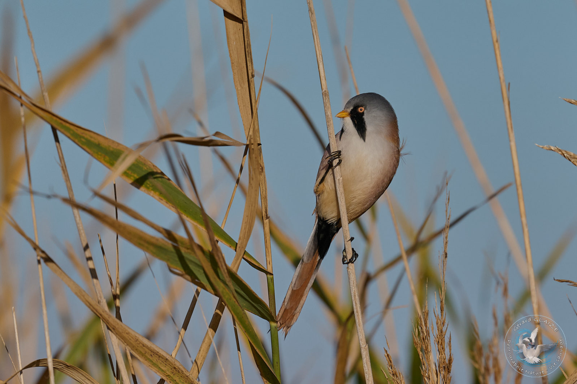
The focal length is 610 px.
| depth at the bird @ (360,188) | 35 cm |
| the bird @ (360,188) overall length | 15 cm |
